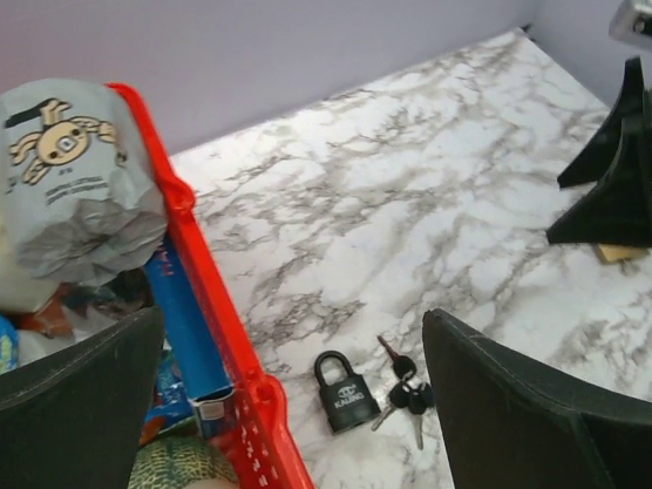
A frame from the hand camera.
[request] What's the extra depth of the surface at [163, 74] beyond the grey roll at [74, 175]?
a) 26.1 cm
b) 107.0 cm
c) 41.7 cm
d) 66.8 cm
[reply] a)
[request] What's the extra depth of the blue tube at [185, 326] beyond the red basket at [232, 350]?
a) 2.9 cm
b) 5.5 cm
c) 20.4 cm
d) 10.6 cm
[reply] b)
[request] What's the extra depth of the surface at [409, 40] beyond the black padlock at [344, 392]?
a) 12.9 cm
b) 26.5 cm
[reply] b)
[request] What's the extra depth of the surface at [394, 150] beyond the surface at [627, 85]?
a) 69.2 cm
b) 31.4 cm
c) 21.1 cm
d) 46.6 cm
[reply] b)
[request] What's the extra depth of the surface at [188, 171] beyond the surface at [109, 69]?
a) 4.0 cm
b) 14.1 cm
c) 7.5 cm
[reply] b)
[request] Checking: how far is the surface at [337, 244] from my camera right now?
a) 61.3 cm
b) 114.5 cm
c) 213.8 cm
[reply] a)
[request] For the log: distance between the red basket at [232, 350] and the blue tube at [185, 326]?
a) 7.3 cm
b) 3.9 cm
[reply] a)
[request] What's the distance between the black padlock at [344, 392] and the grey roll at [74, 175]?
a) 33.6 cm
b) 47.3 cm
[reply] a)
